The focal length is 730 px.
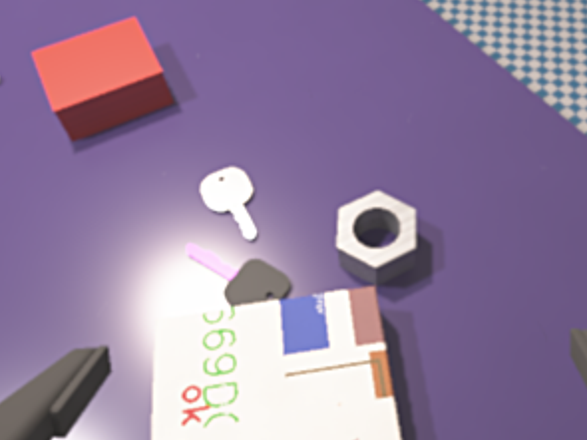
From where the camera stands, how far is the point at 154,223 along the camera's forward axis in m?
0.404

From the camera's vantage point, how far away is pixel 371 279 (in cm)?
36.5

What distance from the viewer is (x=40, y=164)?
0.436 metres

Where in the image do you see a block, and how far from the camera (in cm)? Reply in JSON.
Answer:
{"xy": [102, 78], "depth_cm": 42.9}

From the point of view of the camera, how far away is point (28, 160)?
43.8 cm

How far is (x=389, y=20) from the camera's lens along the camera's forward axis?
0.469m

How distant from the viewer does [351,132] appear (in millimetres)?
423

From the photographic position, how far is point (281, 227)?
0.393 meters

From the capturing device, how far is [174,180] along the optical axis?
1.373ft

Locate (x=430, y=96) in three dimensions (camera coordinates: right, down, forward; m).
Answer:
(0.084, -0.075, 0.430)

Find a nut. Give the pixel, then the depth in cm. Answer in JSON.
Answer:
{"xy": [377, 218], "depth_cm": 37.7}
